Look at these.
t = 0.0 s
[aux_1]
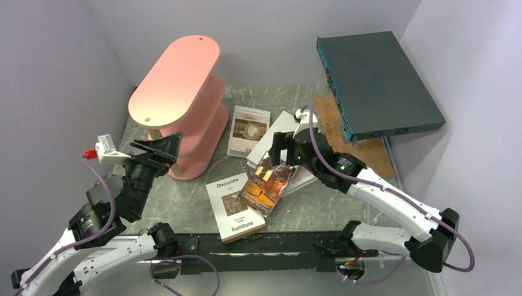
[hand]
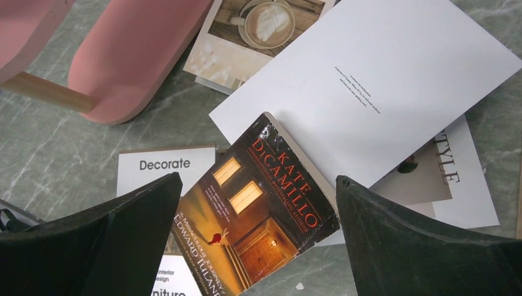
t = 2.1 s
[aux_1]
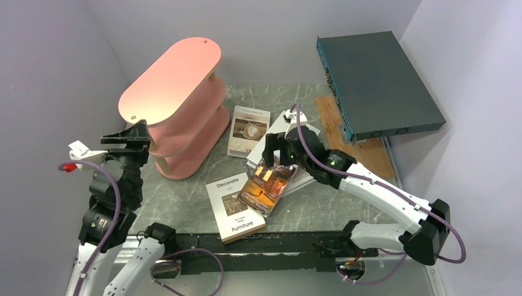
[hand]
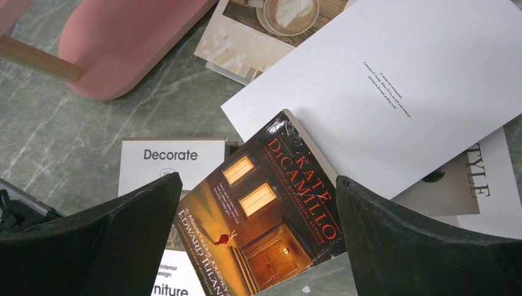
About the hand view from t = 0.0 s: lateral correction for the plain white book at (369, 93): right
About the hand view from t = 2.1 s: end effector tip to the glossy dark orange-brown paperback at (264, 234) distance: 13 centimetres
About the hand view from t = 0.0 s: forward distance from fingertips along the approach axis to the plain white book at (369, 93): 14 centimetres
